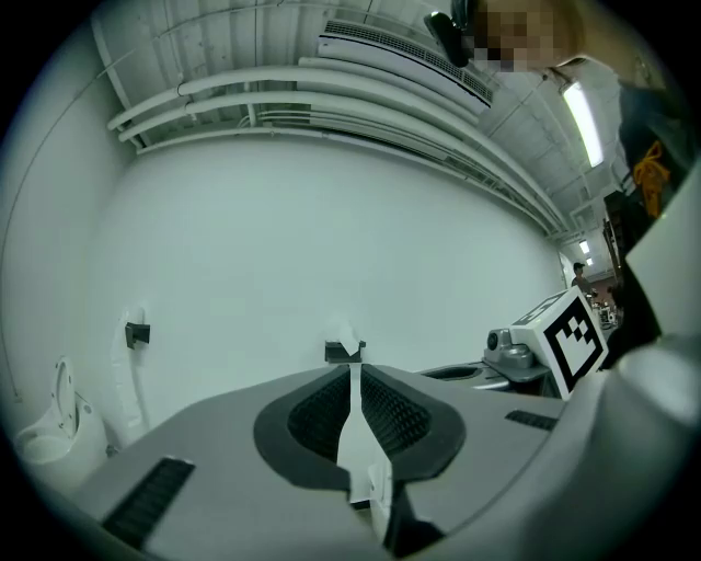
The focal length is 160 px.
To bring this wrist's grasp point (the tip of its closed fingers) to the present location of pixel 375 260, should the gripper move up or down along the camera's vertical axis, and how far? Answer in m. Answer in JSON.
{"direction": "up", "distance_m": 0.175}

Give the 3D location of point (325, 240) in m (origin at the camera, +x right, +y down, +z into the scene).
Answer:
(-0.146, -0.226, 0.884)

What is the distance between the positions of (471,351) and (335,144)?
187.7 cm

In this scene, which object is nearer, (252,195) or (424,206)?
(252,195)

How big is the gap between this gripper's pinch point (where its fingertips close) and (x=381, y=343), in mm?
768

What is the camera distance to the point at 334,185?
0.998m

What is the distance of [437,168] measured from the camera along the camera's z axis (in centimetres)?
123.8

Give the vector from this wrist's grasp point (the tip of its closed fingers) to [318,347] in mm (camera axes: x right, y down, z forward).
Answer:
(-169, 258, 628)

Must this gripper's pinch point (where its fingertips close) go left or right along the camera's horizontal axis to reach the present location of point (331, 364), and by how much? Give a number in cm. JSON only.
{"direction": "left", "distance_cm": 10.8}

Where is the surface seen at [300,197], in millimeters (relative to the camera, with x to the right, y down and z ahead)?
(-314, -510, 916)

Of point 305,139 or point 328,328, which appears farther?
point 305,139

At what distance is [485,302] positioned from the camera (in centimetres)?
107.5

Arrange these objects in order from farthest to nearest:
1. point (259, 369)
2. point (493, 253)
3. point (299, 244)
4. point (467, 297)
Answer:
point (493, 253) → point (467, 297) → point (299, 244) → point (259, 369)

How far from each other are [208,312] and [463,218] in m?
1.920

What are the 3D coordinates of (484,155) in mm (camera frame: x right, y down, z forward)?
(1220, -1172, 1056)

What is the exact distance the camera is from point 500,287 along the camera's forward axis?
116.9 cm

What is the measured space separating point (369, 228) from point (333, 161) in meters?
0.618

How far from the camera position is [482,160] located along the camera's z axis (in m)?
1.070

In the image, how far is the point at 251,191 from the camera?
85.3cm

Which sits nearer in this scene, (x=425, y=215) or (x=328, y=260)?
(x=328, y=260)

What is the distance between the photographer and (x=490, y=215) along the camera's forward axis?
1.415m

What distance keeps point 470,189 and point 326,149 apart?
152.4 centimetres

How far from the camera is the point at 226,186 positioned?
0.820 meters

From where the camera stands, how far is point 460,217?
1240mm

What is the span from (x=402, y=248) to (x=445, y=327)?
0.562m

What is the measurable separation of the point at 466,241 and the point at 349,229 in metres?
0.969

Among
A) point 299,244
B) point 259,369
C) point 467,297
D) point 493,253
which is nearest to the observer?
point 259,369
